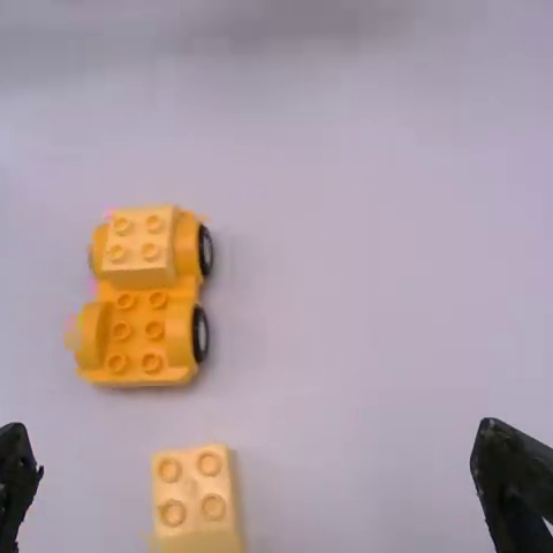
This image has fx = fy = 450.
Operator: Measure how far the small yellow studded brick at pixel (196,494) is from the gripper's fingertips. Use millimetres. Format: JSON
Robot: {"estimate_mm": 100}
